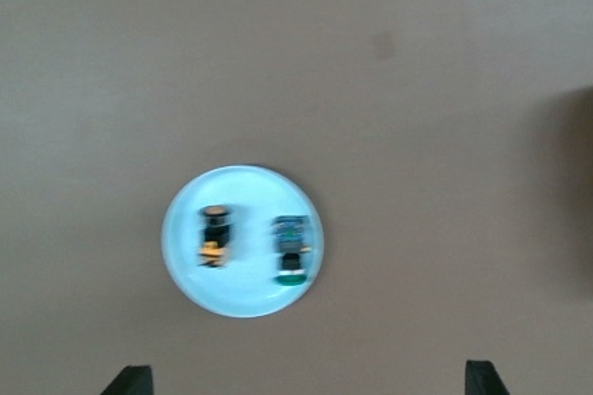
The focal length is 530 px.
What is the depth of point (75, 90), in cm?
62.1
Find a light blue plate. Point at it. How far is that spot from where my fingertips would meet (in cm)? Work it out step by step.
Where the fingertips would meet: at (312, 372), depth: about 16.4 cm
Light blue plate: at (242, 289), depth: about 64.8 cm
Ahead = object depth - fingertip depth = 64.8 - 16.4 = 48.4 cm
Right of the fingertips: about -11.6 cm
Down from the fingertips: about 8.0 cm
Distance = sqrt(ahead^2 + right^2 + down^2) = sqrt(48.4^2 + (-11.6)^2 + 8.0^2) = 50.4 cm
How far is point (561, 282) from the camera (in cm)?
64.0
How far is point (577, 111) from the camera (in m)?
0.61
